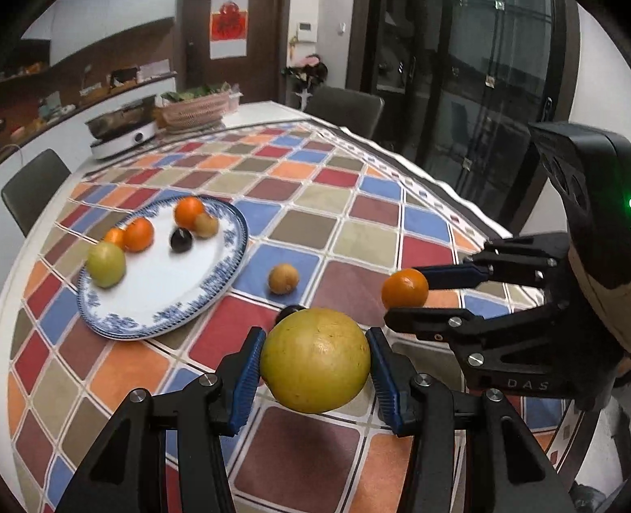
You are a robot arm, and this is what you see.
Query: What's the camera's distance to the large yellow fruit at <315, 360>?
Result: 8.7 cm
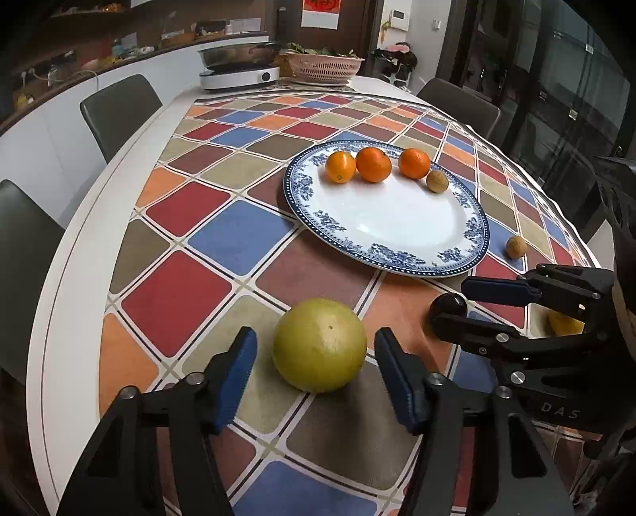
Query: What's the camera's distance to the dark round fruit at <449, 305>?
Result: 14.1 cm
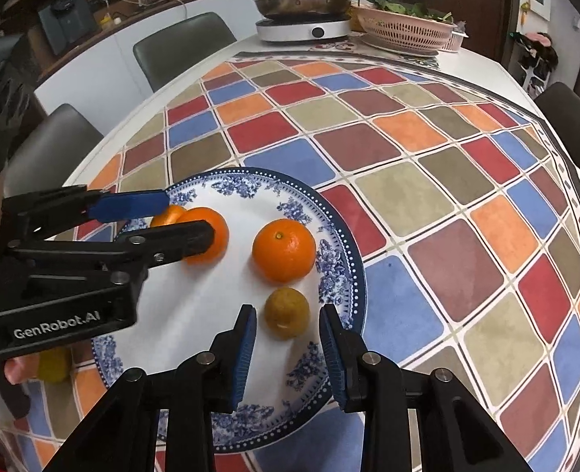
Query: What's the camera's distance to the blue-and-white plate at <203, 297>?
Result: 16.2 cm
